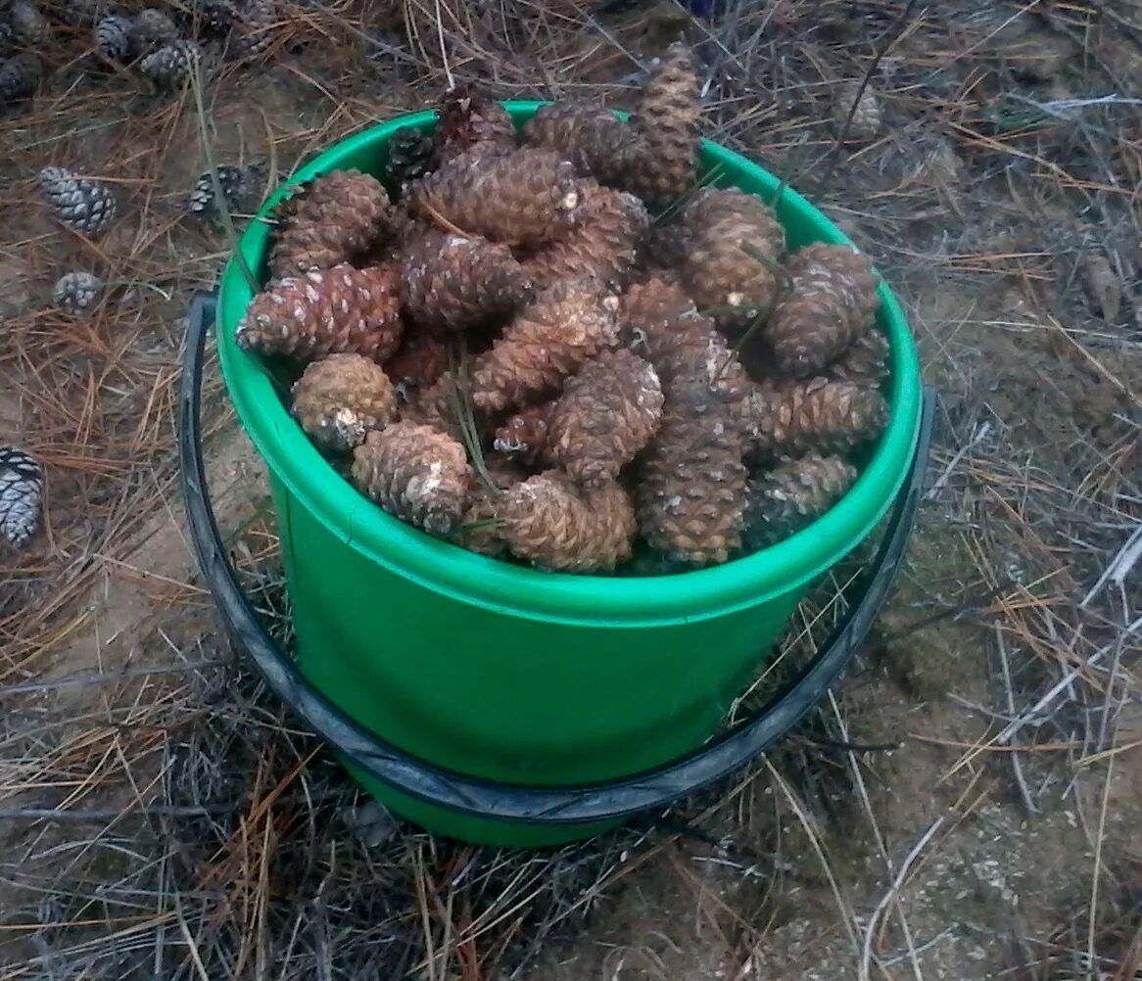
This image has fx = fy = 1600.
Q: Let's figure out how wide the bucket handle is.
A: 28.2 centimetres.
Q: The bucket rim less wide than 12 centimetres? Return a boolean.
A: False
Q: Next: overall length of the small pine cone at <692, 482>.
A: 7.0 centimetres.
Q: What distance separates the bucket rim from the camera?
A: 61.1 centimetres.
Q: Compared to 8.6 centimetres, is the small pine cone at <692, 482> wider? Return a boolean.
A: False
